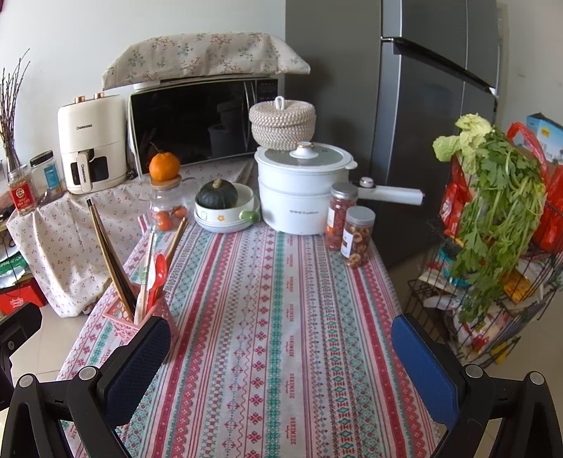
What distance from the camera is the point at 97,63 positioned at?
621 mm

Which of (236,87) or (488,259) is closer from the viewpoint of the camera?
(488,259)

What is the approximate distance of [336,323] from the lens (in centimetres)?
42.1

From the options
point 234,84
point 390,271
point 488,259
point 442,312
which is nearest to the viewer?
point 488,259

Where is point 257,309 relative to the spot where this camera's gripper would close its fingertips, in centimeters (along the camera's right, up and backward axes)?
(-4.7, -9.2, -32.3)

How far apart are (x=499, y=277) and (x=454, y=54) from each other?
0.794 m

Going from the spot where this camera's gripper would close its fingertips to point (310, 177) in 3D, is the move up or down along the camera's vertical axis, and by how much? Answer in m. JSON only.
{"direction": "up", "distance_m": 0.161}

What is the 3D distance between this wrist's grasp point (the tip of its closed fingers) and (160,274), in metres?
0.240

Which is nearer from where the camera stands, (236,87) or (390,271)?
(236,87)

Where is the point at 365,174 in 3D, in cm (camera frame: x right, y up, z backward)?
(25.5, 19.3, -76.6)

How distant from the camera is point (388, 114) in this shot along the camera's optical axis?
24.12 inches

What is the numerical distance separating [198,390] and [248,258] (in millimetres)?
311

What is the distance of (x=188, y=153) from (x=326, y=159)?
1.348ft

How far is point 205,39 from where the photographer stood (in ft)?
1.749

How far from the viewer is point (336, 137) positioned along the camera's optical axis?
83.2 cm

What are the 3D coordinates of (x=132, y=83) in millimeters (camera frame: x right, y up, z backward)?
(-377, 384, -490)

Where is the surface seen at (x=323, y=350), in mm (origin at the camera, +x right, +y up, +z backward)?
(64, -176, -379)

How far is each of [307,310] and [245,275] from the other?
0.491 ft

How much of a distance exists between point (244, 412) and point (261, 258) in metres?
0.335

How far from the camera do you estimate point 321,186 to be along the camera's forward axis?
549 millimetres

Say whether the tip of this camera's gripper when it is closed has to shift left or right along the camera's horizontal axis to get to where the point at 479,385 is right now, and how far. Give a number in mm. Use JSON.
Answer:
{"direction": "right", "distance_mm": 62}

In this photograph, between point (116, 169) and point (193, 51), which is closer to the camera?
point (193, 51)

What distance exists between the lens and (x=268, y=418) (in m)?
0.283

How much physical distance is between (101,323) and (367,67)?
0.906 meters

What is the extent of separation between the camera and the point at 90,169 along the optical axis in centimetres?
58.4

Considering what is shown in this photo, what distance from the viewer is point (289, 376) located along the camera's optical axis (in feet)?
1.115

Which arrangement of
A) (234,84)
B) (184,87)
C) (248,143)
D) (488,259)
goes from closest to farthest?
(488,259) → (184,87) → (234,84) → (248,143)
